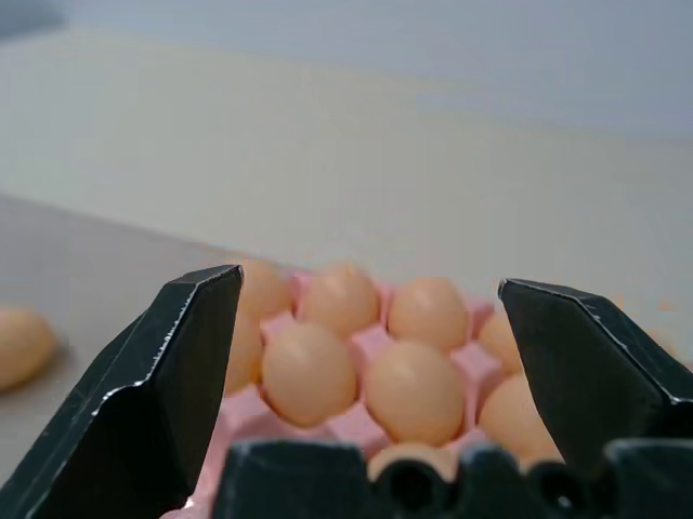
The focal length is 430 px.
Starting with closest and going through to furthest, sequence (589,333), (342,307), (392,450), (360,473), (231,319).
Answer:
(360,473) < (589,333) < (231,319) < (392,450) < (342,307)

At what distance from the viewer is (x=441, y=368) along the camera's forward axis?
0.538 feet

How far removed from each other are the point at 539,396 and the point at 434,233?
0.819 feet

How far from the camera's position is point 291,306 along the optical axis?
220 millimetres

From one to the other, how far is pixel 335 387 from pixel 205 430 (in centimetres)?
9.8

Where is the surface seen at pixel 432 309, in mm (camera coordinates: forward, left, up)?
(197, -42, -24)

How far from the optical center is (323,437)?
6.26 inches

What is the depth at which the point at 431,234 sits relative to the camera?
328 mm

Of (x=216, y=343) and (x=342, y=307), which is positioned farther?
(x=342, y=307)

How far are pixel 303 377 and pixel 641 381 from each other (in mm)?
124

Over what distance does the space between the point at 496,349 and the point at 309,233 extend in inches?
6.98

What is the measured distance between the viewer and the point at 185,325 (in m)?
0.065

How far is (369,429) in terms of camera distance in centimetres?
15.7

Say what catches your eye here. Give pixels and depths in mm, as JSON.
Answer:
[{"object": "filled cups", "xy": [368, 385], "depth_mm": 169}]

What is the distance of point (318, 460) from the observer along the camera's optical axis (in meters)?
0.050

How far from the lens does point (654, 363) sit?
61 mm

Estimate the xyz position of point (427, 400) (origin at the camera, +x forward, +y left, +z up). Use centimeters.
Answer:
(15.9, -3.2, -5.3)

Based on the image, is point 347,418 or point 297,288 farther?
point 297,288
